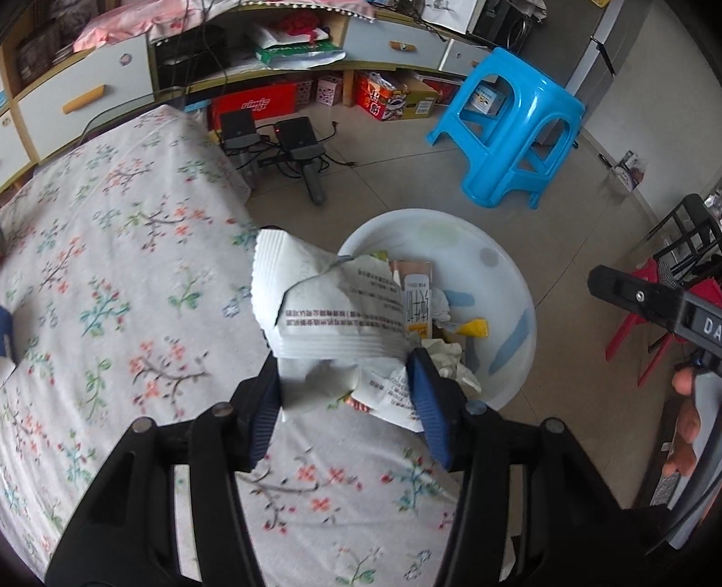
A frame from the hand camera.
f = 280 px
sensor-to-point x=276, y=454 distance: 0.13 meters
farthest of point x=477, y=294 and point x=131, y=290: point x=477, y=294
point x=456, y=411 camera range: 0.08 meters
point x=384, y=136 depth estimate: 0.85 meters
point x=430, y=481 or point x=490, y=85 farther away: point x=490, y=85
